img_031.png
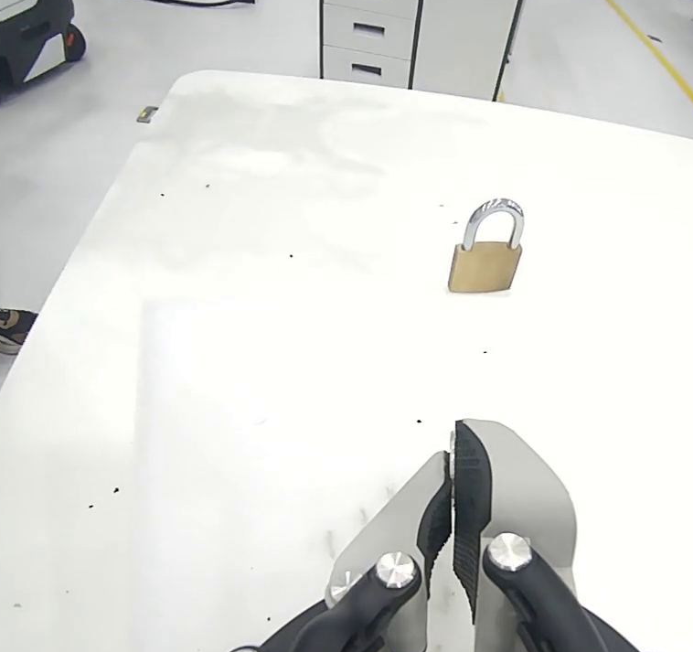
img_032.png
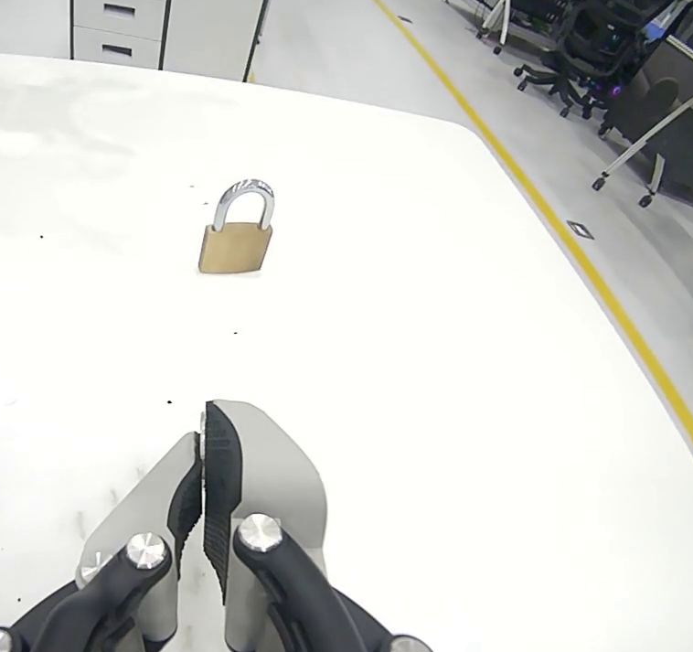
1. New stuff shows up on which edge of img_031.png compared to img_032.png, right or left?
left
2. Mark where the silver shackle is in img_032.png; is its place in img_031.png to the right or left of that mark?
right
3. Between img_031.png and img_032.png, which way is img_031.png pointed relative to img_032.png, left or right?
left
